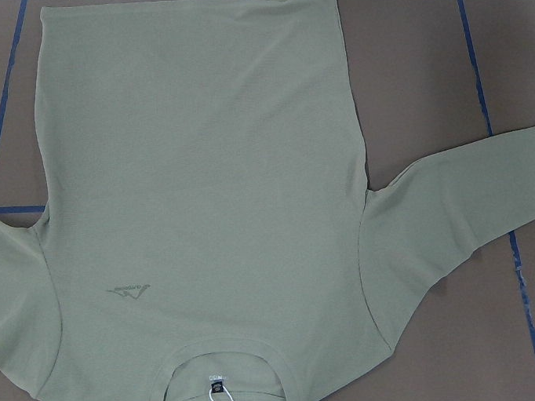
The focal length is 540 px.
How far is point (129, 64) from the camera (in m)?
0.921
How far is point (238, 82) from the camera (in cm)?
91.0
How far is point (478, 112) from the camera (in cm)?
91.9
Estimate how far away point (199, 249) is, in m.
0.796
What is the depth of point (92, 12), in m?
0.960
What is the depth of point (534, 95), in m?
0.932
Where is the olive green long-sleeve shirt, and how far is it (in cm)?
(211, 218), 81.4 cm
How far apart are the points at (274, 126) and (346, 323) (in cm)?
32.0
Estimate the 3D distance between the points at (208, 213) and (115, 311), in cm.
18.6
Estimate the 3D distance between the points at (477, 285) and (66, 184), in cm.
63.0
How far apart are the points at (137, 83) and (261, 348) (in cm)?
46.4
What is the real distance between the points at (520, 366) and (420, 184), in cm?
28.6
